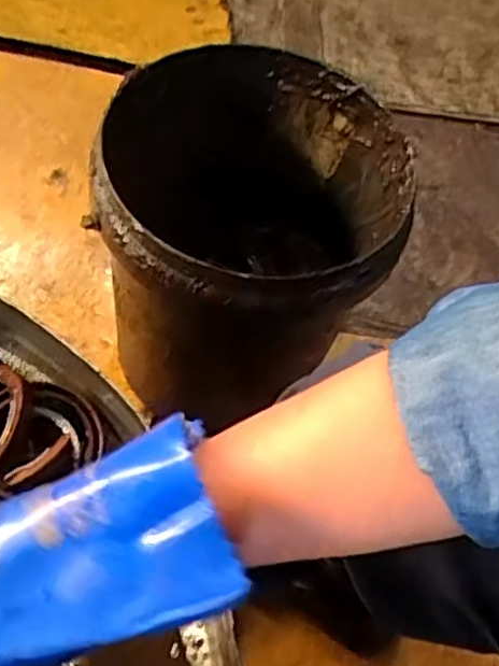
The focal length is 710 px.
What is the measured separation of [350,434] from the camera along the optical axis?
0.300m

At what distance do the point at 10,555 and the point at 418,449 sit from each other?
165 millimetres

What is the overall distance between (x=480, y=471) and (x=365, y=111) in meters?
0.439

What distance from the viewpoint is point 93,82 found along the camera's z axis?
3.339ft

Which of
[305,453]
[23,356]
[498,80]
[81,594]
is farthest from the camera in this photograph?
[498,80]

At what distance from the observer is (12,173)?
3.181 ft

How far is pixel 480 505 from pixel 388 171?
42.2 centimetres

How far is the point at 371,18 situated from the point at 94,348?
0.632m

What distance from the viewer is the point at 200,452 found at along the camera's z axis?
0.322 m

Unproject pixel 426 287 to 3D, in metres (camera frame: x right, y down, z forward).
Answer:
(0.226, -0.058, 0.908)

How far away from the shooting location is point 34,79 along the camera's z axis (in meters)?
1.024

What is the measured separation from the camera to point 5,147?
993mm

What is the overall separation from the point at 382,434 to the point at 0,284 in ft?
2.286

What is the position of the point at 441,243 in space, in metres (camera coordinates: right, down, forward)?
(0.249, -0.116, 0.921)

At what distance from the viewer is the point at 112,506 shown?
0.890ft

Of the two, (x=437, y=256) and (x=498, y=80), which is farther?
(x=498, y=80)

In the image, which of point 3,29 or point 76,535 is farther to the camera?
point 3,29

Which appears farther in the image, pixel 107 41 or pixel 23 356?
pixel 107 41

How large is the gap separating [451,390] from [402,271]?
63.3 cm

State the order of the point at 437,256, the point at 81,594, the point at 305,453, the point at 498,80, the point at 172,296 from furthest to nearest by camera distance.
the point at 498,80 → the point at 437,256 → the point at 172,296 → the point at 305,453 → the point at 81,594

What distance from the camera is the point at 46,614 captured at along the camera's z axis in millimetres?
267

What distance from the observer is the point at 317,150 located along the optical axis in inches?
28.05

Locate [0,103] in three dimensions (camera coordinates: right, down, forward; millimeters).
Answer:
(-363, -334, 1021)
